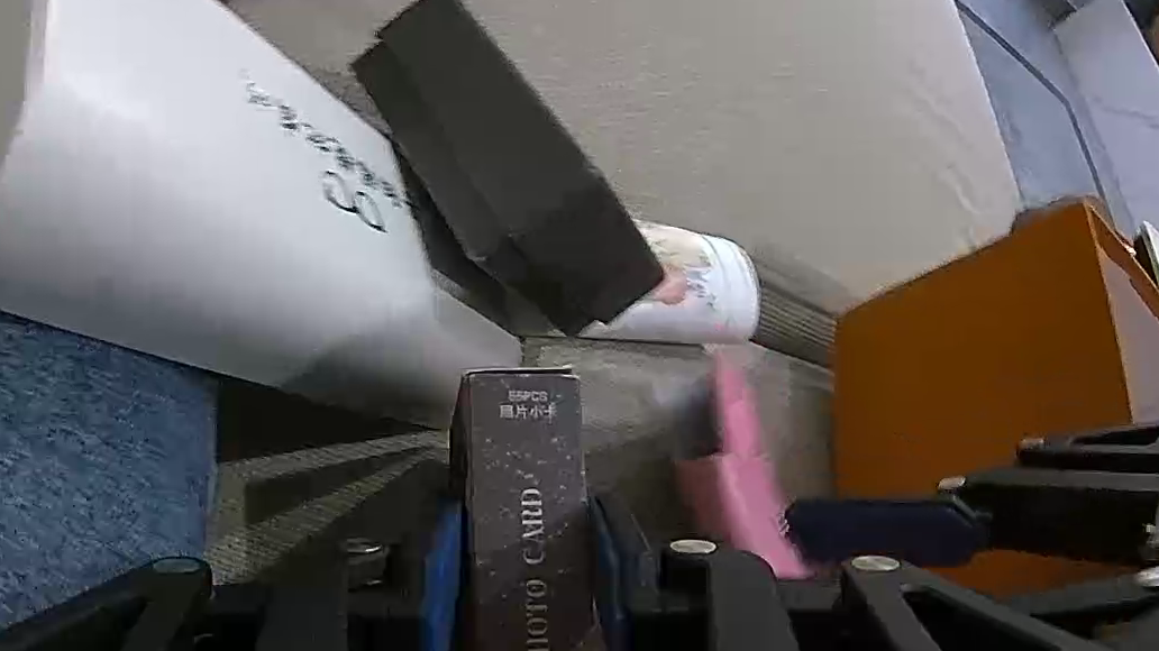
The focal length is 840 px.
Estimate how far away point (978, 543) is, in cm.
17.5
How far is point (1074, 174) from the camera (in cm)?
191.4
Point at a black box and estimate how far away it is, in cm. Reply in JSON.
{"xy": [505, 156], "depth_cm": 17.9}
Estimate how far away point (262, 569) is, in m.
0.188
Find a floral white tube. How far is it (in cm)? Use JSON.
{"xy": [705, 281], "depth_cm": 27.7}
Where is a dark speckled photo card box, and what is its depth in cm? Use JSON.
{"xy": [527, 526], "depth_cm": 14.0}
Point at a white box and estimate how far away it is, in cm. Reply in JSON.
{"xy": [134, 156], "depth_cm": 9.8}
